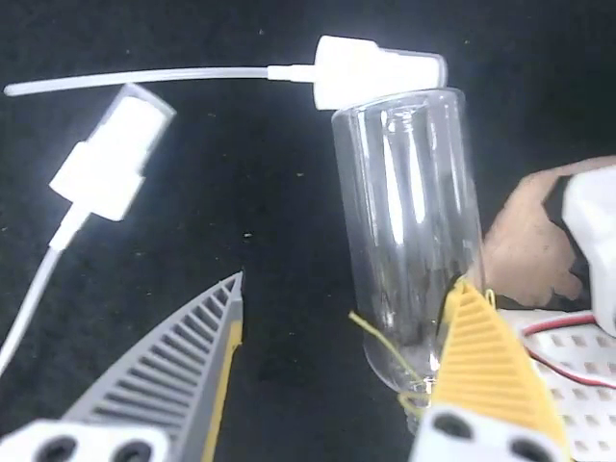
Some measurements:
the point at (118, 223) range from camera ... 0.162 m
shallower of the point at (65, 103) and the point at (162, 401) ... the point at (162, 401)
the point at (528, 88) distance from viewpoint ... 0.160 m
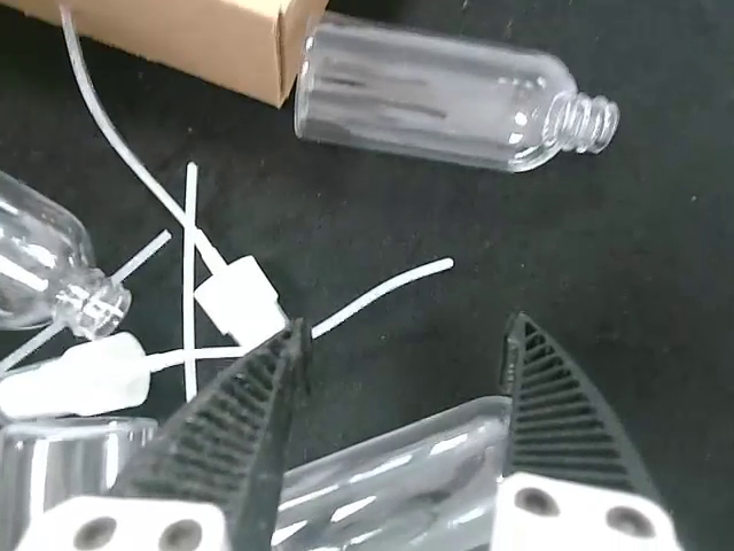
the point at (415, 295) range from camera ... 0.194 m
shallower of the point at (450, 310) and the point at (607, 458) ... the point at (607, 458)
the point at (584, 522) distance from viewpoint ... 0.073 m
